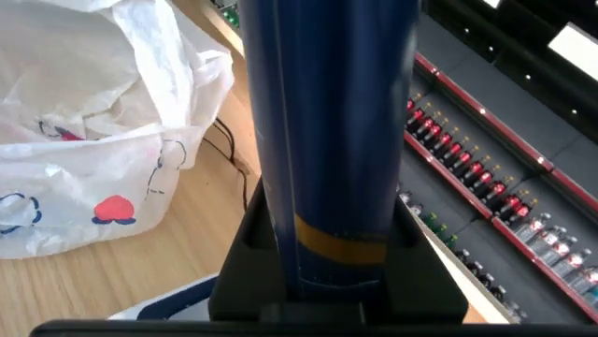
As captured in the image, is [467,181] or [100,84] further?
[467,181]

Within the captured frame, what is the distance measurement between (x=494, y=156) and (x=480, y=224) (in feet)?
1.276

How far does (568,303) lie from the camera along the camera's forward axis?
5.032 feet

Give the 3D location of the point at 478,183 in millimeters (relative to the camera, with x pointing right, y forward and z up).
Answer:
(983, 1652, -83)

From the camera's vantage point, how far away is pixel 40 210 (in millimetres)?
202

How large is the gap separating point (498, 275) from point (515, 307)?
187 millimetres

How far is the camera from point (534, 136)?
1.610 m

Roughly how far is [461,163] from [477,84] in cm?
47.8

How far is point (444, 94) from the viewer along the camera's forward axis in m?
1.820

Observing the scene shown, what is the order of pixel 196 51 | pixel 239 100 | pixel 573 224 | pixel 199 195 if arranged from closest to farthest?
pixel 196 51 < pixel 199 195 < pixel 239 100 < pixel 573 224

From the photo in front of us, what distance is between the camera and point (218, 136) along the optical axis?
0.589 meters

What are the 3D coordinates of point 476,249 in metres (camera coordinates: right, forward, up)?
(1.023, 1.746, -0.463)

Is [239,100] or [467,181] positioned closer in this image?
[239,100]

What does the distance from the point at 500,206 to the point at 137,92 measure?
178.9 centimetres

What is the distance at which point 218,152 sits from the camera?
1.789 feet

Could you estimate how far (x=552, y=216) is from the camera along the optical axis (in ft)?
5.149

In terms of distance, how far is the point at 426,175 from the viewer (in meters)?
1.894

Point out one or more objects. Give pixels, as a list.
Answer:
- blue tube (326, 140)
